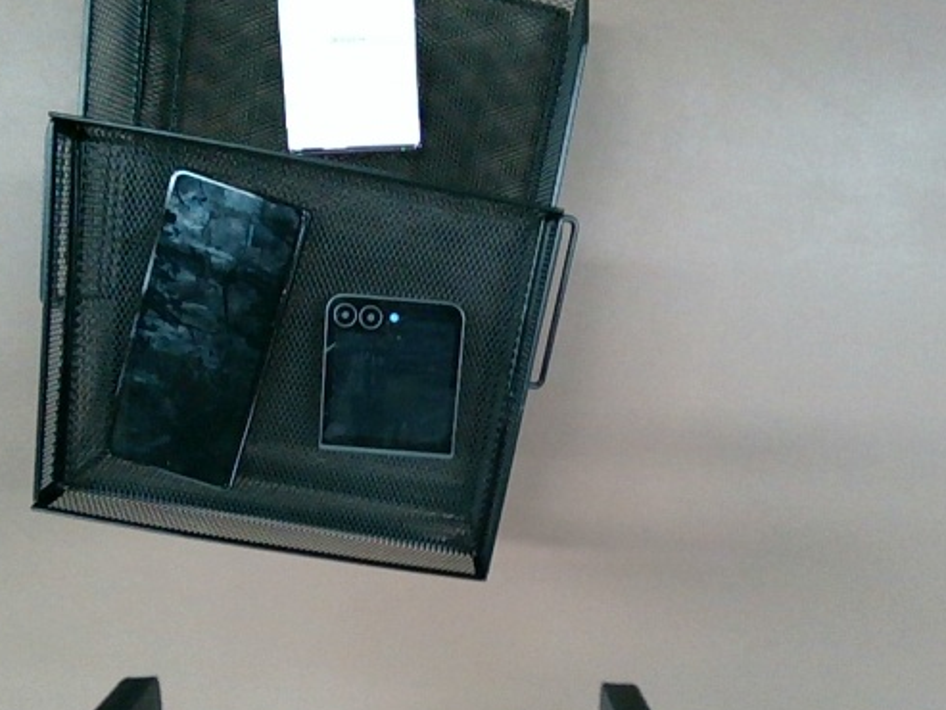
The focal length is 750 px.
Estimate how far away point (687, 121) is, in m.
0.486
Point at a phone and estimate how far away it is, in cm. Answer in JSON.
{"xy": [229, 244], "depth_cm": 38.5}
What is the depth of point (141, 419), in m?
0.408
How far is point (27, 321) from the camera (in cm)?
51.1
